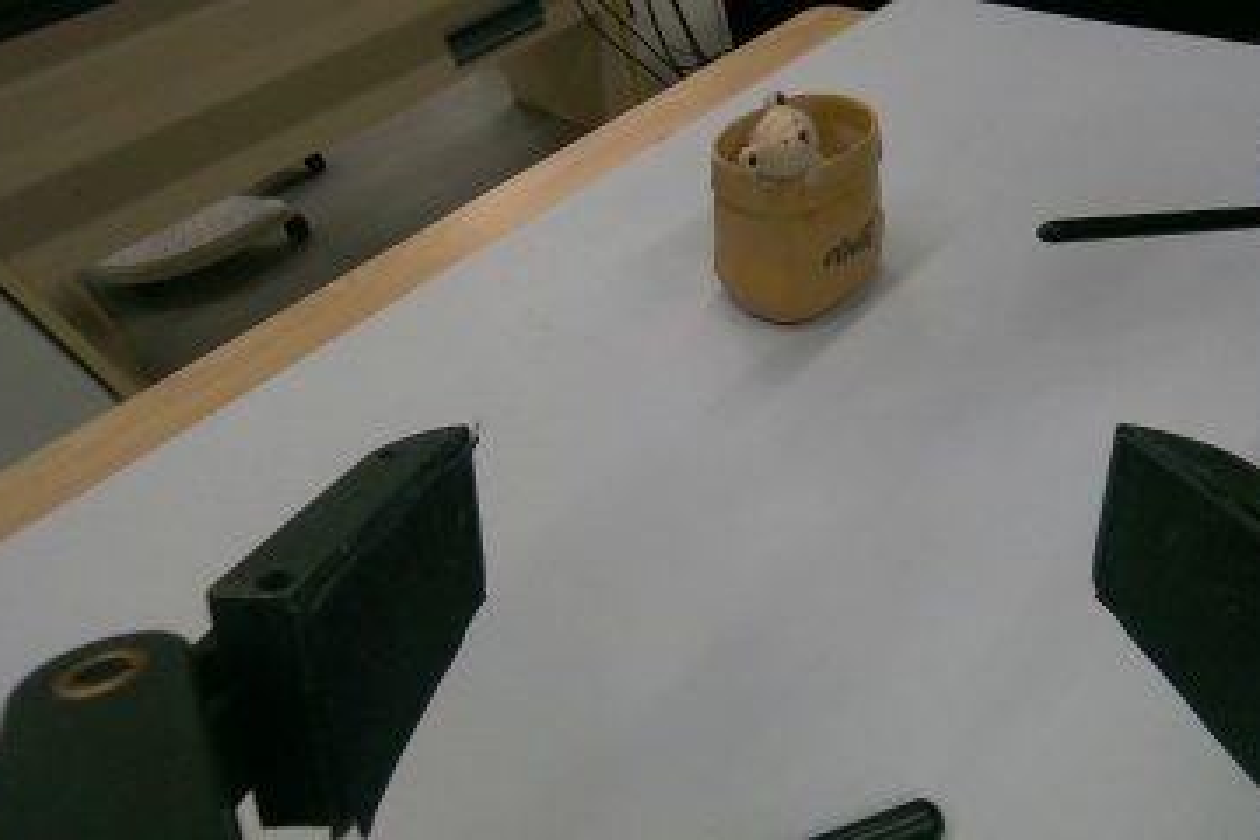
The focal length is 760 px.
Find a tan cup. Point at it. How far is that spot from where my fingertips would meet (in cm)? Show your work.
Where the fingertips would meet: at (776, 469), depth ~ 11.4 cm
Tan cup: at (799, 236), depth ~ 33.0 cm
Forward = object depth - fingertip depth = 33.0 - 11.4 = 21.6 cm
Right of the fingertips ~ 2.9 cm
Down from the fingertips ~ -8.7 cm
Distance = sqrt(forward**2 + right**2 + down**2) = sqrt(21.6**2 + 2.9**2 + (-8.7)**2) = 23.5 cm
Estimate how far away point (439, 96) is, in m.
2.219
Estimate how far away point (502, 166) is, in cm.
186.5
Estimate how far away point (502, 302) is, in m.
0.419
